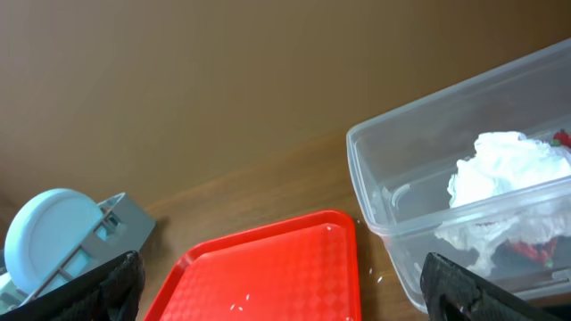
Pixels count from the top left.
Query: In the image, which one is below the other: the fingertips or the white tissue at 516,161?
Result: the fingertips
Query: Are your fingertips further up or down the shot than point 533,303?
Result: up
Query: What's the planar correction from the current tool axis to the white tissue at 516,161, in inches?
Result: 8.3 right and 1.5 down
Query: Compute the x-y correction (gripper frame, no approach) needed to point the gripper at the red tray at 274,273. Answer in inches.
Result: 0.5 left and 8.3 down
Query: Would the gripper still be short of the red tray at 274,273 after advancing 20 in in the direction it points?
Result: no
